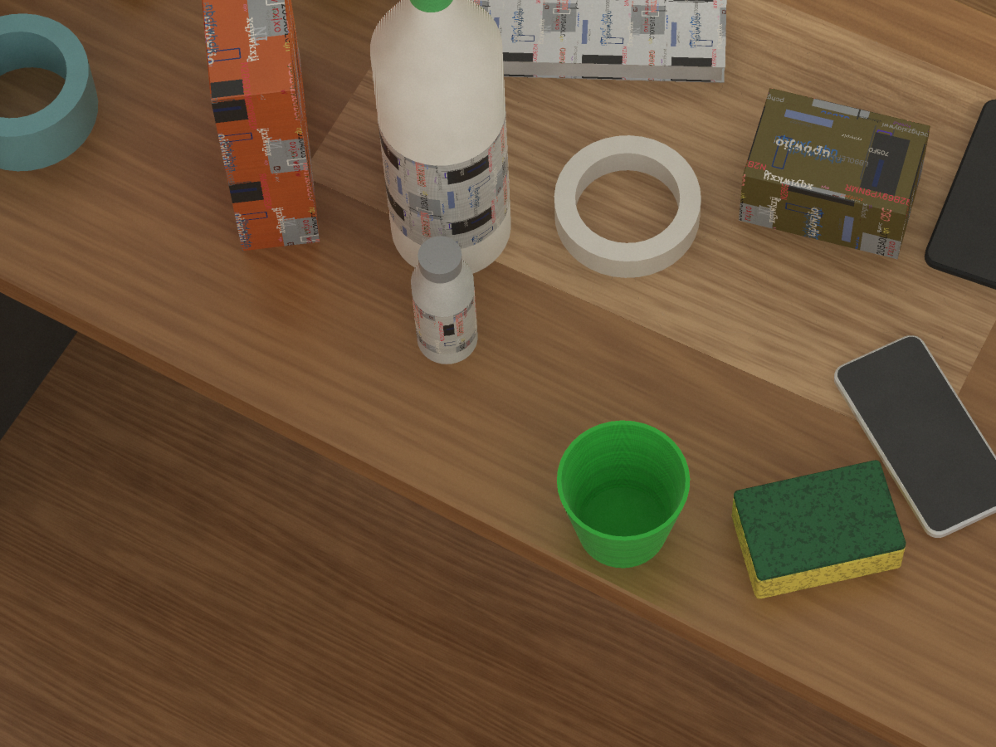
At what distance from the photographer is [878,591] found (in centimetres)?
203.5

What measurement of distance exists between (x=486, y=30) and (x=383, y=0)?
332 millimetres

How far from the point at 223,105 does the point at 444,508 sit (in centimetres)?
32.3

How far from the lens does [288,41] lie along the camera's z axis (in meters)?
2.012

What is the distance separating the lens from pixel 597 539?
1987mm

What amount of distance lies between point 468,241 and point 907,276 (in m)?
0.319

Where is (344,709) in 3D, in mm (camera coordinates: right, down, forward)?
(-143, 313, 2771)

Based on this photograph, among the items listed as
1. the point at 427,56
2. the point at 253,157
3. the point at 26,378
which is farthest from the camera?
the point at 26,378

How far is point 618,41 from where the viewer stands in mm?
2223

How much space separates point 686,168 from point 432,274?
245 millimetres

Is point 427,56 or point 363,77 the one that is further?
point 363,77

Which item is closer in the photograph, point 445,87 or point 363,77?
point 445,87

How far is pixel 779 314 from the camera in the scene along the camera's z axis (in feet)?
7.007

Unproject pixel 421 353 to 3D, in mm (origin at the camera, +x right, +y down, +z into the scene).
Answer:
(-55, -15, 2130)

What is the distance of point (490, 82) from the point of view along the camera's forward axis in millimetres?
1964

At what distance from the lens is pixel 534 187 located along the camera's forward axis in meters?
2.191

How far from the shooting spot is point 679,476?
2011 millimetres
